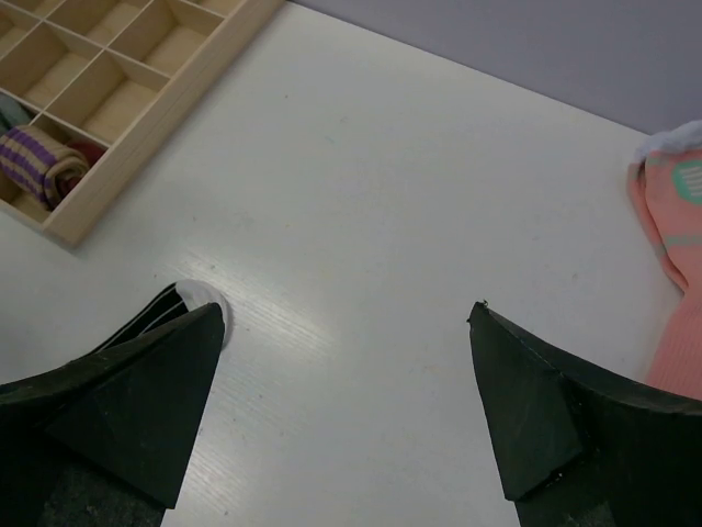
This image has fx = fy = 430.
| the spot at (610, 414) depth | 6.6 cm. |
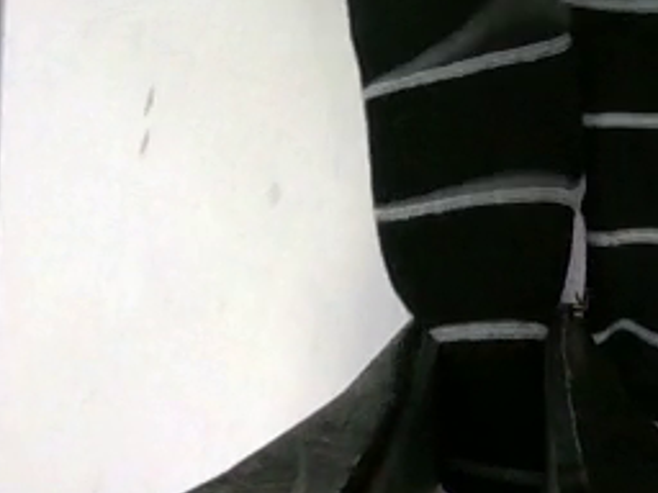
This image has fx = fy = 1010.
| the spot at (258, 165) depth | 18.3 cm. |
